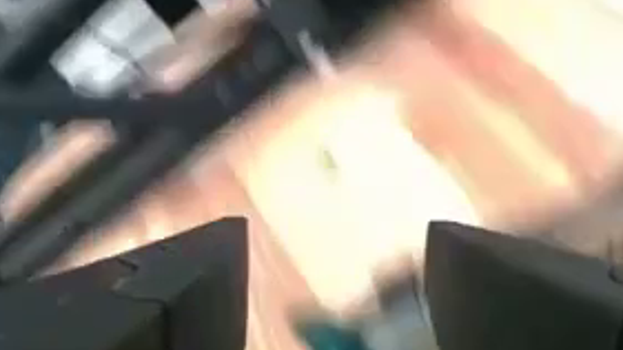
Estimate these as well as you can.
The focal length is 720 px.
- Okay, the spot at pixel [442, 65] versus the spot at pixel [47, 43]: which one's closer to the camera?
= spot at pixel [442, 65]
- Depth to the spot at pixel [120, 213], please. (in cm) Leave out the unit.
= 52.5
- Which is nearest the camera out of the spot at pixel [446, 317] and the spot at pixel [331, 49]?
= spot at pixel [446, 317]
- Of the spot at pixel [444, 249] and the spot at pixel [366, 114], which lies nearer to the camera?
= spot at pixel [444, 249]
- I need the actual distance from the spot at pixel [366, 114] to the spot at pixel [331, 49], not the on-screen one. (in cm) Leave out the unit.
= 7.0
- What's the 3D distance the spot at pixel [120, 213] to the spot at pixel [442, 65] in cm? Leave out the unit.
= 25.5
